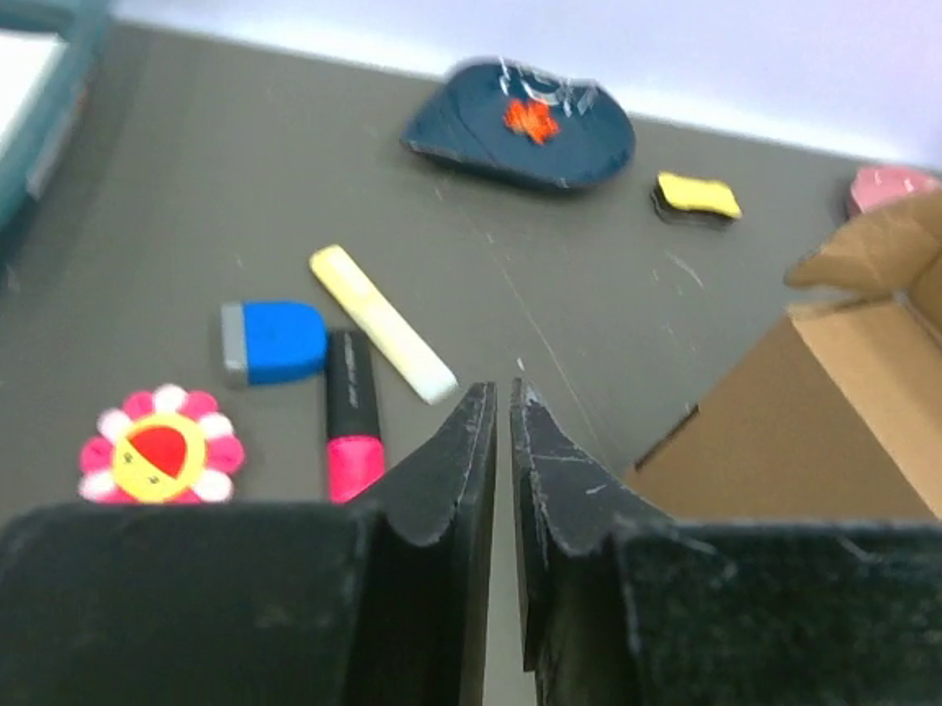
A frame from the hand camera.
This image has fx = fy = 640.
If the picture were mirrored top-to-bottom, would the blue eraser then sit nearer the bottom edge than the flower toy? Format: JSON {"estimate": "yes"}
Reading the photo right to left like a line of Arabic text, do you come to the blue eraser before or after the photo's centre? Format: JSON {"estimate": "after"}
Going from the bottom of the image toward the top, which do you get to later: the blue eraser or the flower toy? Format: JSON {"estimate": "the blue eraser"}
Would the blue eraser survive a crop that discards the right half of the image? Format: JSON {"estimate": "yes"}
